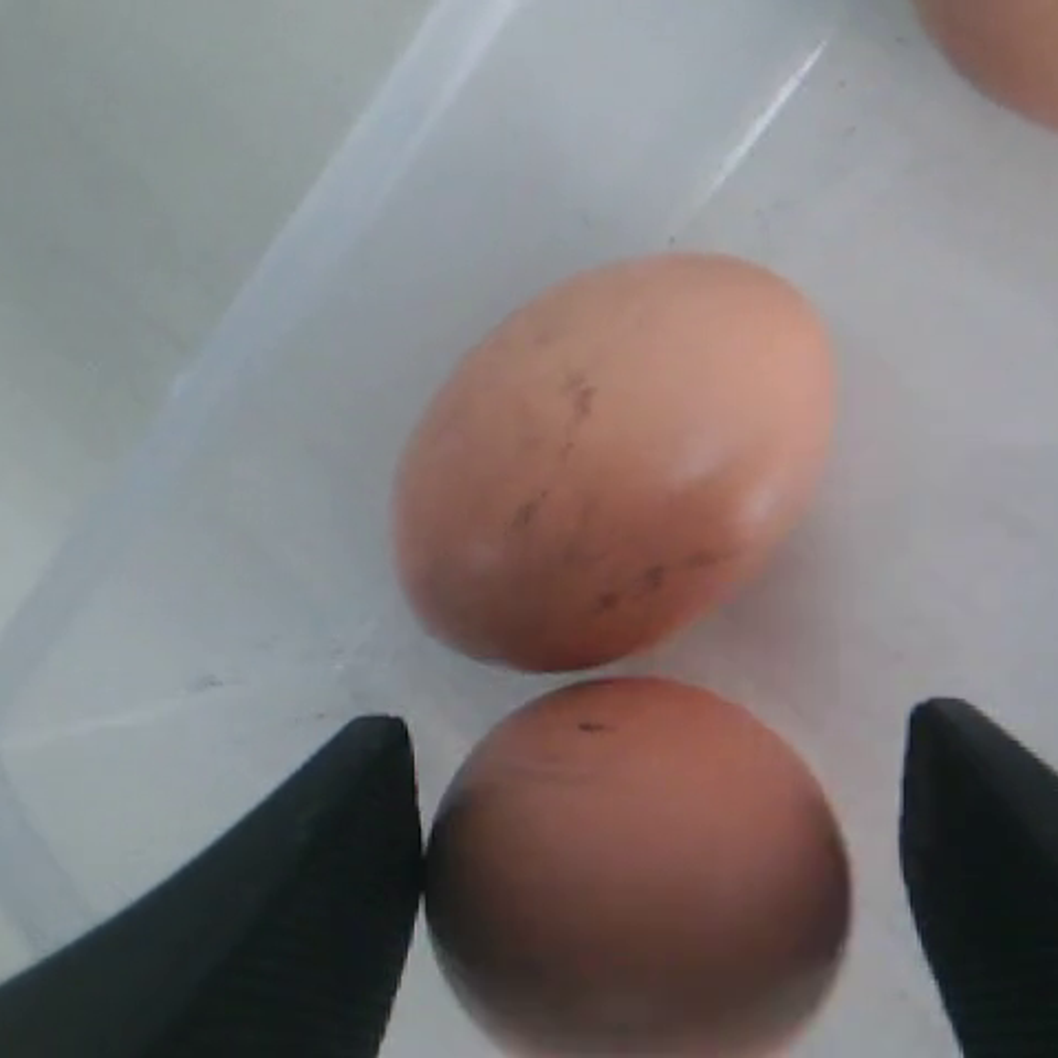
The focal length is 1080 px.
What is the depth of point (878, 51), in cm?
14.3
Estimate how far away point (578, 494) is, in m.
0.110
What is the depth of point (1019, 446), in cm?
13.7
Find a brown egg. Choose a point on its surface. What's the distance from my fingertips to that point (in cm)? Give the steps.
Where the fingertips would meet: at (658, 788), depth ≈ 12.0 cm
Brown egg: at (616, 457), depth ≈ 10.9 cm
Ahead = object depth - fingertip depth = 10.9 - 12.0 = -1.1 cm
Right of the fingertips ≈ -0.4 cm
Down from the fingertips ≈ -3.6 cm
Total distance = sqrt(ahead^2 + right^2 + down^2) = sqrt((-1.1)^2 + (-0.4)^2 + (-3.6)^2) = 3.8 cm
